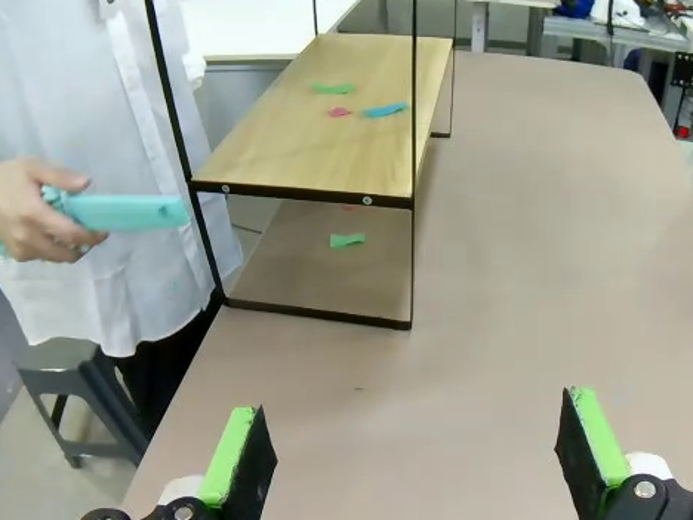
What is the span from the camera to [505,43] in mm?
3405

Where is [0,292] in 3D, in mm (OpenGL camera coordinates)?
(-1404, -136, -1866)

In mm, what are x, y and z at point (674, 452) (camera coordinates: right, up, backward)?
(289, -174, -395)

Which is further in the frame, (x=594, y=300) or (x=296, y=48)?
(x=296, y=48)

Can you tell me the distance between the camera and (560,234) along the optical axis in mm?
626

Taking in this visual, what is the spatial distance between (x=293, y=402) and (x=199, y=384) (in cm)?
9.8

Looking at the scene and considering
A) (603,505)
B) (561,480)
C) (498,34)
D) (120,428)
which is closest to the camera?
(603,505)

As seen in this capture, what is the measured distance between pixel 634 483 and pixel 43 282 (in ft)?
2.187

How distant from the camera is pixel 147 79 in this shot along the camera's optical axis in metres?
0.591

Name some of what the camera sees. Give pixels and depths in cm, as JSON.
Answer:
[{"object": "teal duster", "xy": [120, 211], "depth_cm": 42.9}]

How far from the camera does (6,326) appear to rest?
1729 millimetres

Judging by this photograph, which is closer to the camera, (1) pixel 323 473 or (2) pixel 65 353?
(1) pixel 323 473

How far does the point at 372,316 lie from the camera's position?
0.550 meters

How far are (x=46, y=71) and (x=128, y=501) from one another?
427mm

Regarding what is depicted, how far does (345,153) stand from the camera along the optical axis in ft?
1.595

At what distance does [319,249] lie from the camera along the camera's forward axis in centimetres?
63.5

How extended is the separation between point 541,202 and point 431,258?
0.188m

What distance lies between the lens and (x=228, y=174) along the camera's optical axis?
47.1 cm
